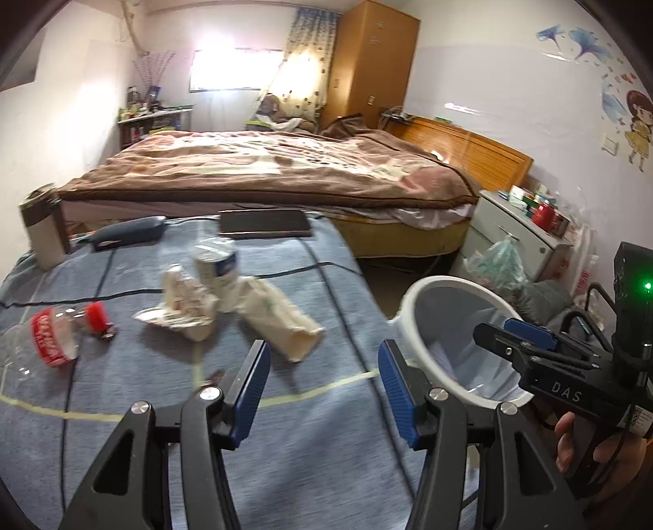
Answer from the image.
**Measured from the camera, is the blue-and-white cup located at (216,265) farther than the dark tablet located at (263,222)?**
nope

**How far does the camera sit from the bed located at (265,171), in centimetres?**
86.9

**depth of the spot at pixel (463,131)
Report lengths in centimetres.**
120.9

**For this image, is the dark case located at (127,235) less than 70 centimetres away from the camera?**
yep

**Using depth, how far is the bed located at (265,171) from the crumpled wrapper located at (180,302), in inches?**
30.4

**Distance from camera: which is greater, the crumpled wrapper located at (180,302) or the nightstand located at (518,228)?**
nightstand

